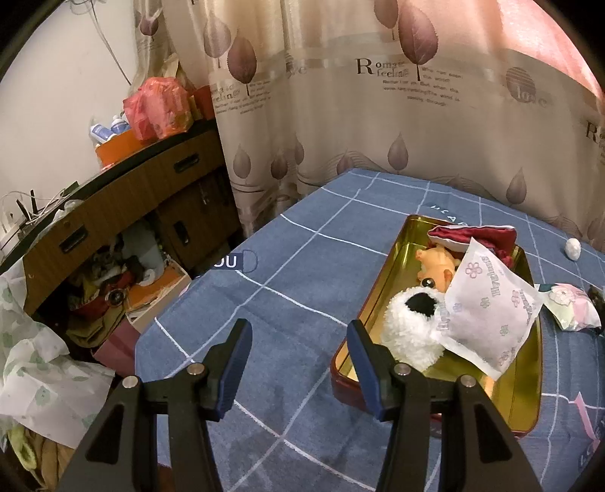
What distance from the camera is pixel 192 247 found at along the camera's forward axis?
781 millimetres

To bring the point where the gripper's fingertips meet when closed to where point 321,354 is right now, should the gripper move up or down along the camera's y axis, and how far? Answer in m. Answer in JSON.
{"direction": "down", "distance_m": 0.051}

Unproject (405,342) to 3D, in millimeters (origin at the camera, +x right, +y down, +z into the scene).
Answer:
(84, 64, 161)

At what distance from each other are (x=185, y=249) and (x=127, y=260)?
0.876 ft

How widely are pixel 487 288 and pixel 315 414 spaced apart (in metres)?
0.17

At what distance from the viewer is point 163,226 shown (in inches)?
26.51

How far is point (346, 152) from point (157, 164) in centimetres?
53.6

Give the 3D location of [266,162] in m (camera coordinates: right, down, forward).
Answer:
(-0.092, -0.285, 0.633)

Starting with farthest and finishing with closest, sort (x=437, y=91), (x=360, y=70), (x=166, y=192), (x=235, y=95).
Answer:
(x=166, y=192)
(x=235, y=95)
(x=360, y=70)
(x=437, y=91)

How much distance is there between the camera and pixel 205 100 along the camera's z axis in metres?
0.58

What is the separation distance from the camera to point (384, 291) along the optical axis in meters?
0.22

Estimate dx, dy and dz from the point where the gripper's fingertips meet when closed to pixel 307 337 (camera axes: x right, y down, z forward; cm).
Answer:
(0.9, 4.0, 8.5)

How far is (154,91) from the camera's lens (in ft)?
1.52

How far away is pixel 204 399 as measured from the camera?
0.208 feet

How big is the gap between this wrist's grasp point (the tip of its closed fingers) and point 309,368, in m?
0.09

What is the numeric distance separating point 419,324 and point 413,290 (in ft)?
0.10

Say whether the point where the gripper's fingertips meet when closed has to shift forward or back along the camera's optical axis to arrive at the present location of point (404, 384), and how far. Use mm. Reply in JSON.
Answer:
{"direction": "back", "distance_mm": 66}

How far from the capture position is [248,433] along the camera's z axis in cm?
14.6

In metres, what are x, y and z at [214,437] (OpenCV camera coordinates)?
(-0.069, 0.146, 0.142)

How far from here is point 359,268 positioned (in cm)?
28.6

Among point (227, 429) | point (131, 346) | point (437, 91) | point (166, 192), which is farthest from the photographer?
point (131, 346)

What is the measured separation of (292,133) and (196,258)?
1.828 ft

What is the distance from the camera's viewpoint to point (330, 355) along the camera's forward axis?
7.74 inches

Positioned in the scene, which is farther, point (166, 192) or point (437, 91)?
point (166, 192)

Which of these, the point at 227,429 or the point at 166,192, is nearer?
the point at 227,429

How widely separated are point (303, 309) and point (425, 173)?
0.42 metres

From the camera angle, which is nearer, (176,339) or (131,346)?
(176,339)
